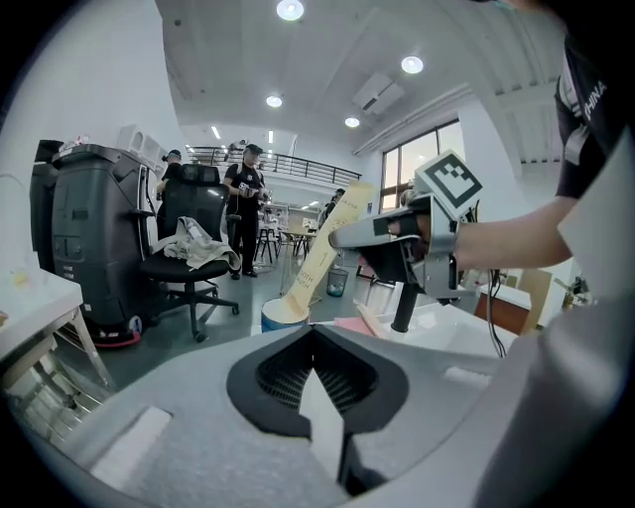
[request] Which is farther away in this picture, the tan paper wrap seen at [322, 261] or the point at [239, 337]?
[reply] The point at [239, 337].
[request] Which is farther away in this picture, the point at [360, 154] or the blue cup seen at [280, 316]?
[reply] The point at [360, 154].
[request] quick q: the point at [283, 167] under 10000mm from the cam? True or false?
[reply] True.
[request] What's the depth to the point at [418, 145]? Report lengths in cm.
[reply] 371.6cm.
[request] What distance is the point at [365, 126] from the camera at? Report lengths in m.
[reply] 4.643m.
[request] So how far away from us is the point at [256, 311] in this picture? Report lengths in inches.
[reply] 44.6in.
